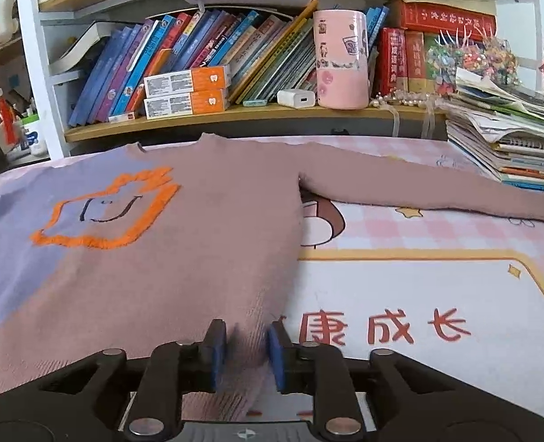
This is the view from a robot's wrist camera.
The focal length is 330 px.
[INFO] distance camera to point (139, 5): 0.578 m.
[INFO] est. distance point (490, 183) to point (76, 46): 0.701 m.
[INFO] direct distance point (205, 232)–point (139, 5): 0.623 m.
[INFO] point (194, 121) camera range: 0.547 m.
